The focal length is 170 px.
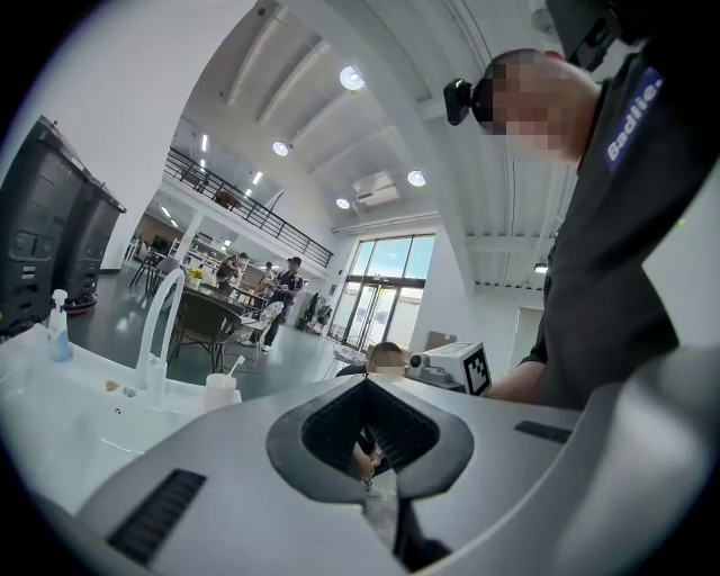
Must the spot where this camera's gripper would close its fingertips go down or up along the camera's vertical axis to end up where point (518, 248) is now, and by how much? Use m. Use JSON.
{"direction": "up", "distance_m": 0.588}

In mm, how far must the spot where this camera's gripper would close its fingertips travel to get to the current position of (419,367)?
129

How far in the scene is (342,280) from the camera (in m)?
6.157

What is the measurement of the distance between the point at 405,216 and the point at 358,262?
2.393 m

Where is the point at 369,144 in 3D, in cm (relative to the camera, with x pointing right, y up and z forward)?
(21.3, 388.6, 380.2)

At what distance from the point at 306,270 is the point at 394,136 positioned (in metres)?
4.997

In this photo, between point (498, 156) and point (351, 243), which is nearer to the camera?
point (498, 156)

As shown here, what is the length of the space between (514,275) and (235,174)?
333.87 inches

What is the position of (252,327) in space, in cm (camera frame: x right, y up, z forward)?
(-110.8, -40.8, 153.6)

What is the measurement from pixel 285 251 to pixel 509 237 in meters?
5.883

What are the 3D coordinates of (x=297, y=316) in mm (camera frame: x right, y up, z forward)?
(-2266, -1020, 5765)

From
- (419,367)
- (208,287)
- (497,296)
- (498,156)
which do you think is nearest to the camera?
(419,367)

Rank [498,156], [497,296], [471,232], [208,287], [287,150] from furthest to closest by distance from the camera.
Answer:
1. [287,150]
2. [497,296]
3. [471,232]
4. [208,287]
5. [498,156]

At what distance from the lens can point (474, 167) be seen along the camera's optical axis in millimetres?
1281

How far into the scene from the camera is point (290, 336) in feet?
13.496

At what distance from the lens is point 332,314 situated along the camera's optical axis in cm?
601.0

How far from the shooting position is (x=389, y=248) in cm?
576.8

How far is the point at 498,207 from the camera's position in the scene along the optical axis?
5.175 feet

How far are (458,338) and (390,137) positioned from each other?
510.1 cm

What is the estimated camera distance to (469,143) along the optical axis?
3.555ft

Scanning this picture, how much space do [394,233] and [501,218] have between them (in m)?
4.039

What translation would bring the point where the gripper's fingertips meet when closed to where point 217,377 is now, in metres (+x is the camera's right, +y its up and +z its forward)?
(-0.423, -0.205, 0.260)

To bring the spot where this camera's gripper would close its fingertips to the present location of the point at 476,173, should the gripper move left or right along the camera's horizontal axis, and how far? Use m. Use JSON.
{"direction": "right", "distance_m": 1.153}

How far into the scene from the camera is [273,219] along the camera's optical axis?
17.301 feet

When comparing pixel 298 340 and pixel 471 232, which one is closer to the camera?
pixel 471 232

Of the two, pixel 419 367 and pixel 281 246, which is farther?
pixel 281 246

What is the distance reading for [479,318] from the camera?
3.312 m
